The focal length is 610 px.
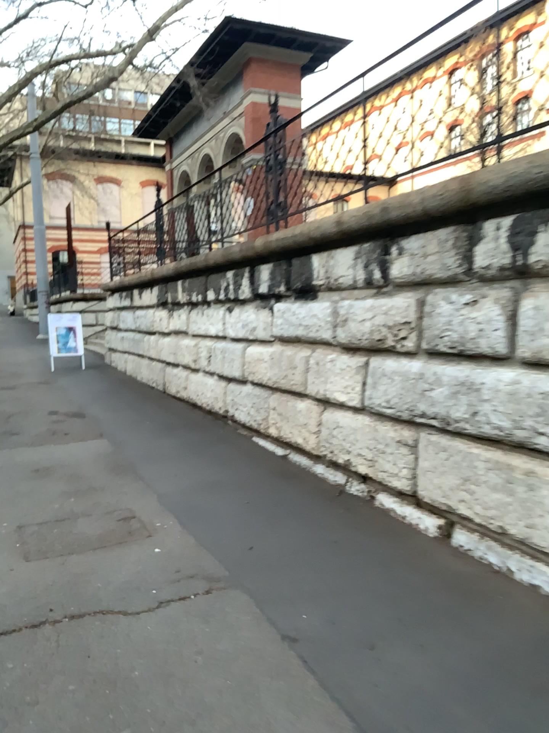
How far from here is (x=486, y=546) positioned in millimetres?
3359

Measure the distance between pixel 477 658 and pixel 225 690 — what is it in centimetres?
100

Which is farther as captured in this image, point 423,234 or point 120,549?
point 423,234

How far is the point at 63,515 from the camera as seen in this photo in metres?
4.04

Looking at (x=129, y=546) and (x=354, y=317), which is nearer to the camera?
(x=129, y=546)

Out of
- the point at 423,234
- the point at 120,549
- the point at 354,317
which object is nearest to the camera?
the point at 120,549

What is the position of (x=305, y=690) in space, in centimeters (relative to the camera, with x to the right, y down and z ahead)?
(12, 121, 224)

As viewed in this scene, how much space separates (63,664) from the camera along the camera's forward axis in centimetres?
239

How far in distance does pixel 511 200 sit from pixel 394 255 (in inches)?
40.9

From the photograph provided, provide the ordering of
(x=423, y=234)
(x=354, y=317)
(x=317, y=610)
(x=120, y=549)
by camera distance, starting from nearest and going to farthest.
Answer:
(x=317, y=610) < (x=120, y=549) < (x=423, y=234) < (x=354, y=317)

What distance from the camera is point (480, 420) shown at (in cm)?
337

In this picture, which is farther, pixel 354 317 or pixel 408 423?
pixel 354 317

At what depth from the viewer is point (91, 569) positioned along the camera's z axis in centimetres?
319

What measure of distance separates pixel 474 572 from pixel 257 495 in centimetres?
178

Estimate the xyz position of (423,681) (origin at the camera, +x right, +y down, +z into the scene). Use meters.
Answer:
(0.56, 1.21, 2.29)

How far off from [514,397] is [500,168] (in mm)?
1185

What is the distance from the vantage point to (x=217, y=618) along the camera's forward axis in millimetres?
2715

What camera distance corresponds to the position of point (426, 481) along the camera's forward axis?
3803 mm

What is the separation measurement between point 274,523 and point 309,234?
2303 mm

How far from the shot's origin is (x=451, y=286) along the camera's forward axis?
369cm

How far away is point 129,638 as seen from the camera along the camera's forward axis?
256cm

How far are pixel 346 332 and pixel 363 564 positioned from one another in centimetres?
192

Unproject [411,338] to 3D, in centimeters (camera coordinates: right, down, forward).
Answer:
(91, -14, 402)
